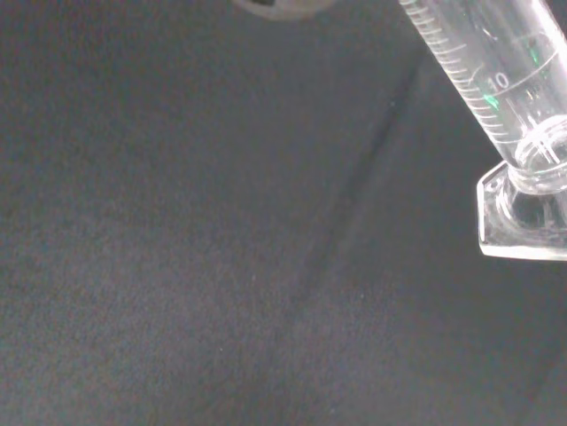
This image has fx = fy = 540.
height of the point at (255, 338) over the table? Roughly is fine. 0 cm
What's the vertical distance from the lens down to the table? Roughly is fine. 27 cm
